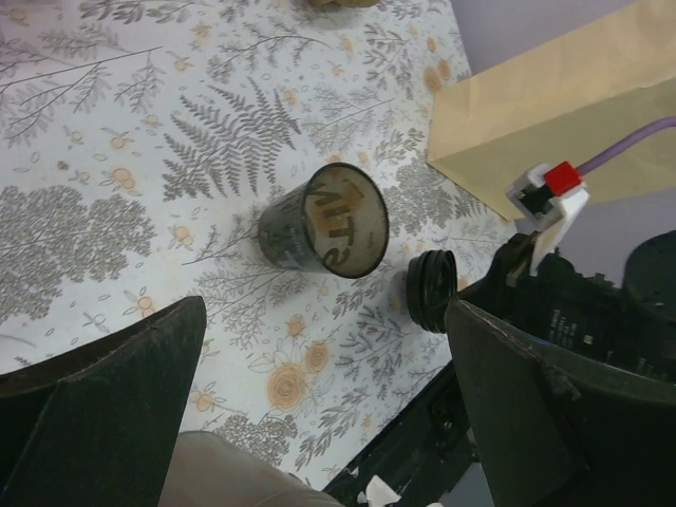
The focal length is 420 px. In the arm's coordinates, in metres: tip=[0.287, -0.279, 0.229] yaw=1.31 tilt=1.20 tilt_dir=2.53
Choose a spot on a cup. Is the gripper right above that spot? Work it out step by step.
Cup: pixel (330, 226)
Where the gripper would land: (143, 321)
Error right in the picture ≈ 0.148 m
Error up in the picture ≈ 0.090 m
Picture right, in the arm's axes = (cos(yaw), sin(yaw)) = (cos(1.31), sin(1.31)) = (0.258, 0.966)
Picture up, in the arm's axes = (-sin(yaw), cos(yaw)) = (-0.966, 0.258)
Move = error right * picture right + error up * picture up = 0.148 * (0.258, 0.966) + 0.090 * (-0.966, 0.258) = (-0.049, 0.166) m
New position = tip + move = (0.287, -0.279) + (-0.049, 0.166) = (0.238, -0.113) m
Distance to move = sqrt((-0.049)^2 + 0.166^2) = 0.173 m
Lined up (within 0.02 m)? 0.173 >= 0.02, so no
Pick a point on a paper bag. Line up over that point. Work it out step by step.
Paper bag: pixel (568, 97)
Where the gripper would land: (143, 321)
Error right in the picture ≈ 0.332 m
Error up in the picture ≈ 0.227 m
Picture right, in the arm's axes = (cos(yaw), sin(yaw)) = (cos(1.31), sin(1.31)) = (0.258, 0.966)
Picture up, in the arm's axes = (-sin(yaw), cos(yaw)) = (-0.966, 0.258)
Move = error right * picture right + error up * picture up = 0.332 * (0.258, 0.966) + 0.227 * (-0.966, 0.258) = (-0.134, 0.379) m
New position = tip + move = (0.287, -0.279) + (-0.134, 0.379) = (0.153, 0.100) m
Distance to move = sqrt((-0.134)^2 + 0.379^2) = 0.402 m
Already lined up (within 0.02 m)? 0.402 >= 0.02, so no
